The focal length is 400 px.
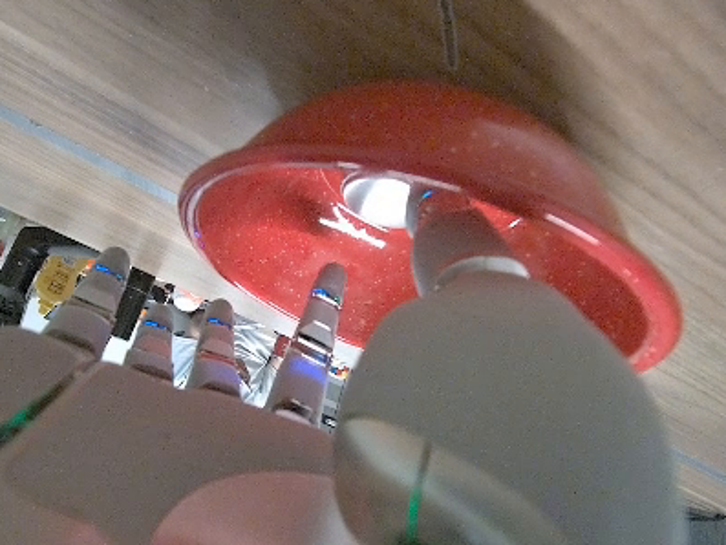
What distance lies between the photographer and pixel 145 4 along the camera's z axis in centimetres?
13.1

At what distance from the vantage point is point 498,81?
0.13m

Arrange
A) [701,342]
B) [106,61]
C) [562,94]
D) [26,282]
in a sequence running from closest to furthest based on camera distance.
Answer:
[562,94]
[106,61]
[701,342]
[26,282]

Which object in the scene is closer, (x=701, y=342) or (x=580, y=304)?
(x=580, y=304)

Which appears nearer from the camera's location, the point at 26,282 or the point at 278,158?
the point at 278,158

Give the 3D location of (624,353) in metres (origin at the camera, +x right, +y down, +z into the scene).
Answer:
(0.081, 0.025, 0.144)

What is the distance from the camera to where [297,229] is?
199 mm

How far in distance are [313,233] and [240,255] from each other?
41 mm

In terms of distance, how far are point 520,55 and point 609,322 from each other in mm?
85

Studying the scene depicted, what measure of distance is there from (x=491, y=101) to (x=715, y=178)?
3.16 inches

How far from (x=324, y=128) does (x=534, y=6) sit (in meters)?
0.06

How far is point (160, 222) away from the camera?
0.982 ft

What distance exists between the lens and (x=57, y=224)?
38.9 cm

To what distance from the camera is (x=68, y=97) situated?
187 millimetres

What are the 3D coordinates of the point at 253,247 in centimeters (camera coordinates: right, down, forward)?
(-5.2, -1.1, 18.5)

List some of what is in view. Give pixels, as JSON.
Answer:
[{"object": "white bottle cap", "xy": [379, 192]}]

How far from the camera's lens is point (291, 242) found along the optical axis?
20.1 centimetres

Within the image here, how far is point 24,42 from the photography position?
0.523 feet
